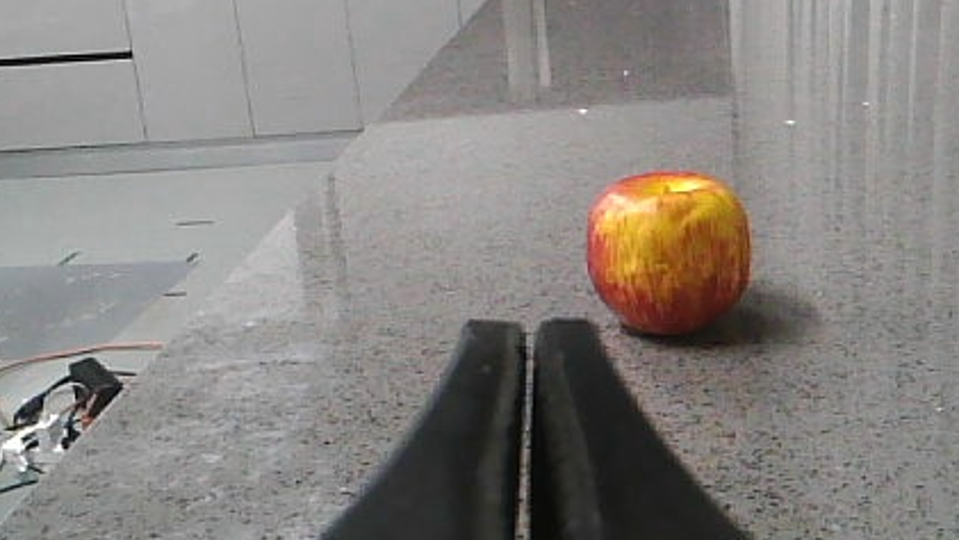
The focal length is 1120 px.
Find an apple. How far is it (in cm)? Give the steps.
Position in the image: (666, 231)
Edges: (588, 252), (750, 252)
Size in pixels = 750 - 588 = 162 px
Physical size ~ 6.9 cm
Distance from the camera = focal length * physical size / size in pixels = 1120 * 6.9 / 162 = 47.7 cm
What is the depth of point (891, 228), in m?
0.603
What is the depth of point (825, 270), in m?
0.553
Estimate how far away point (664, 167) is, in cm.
75.6
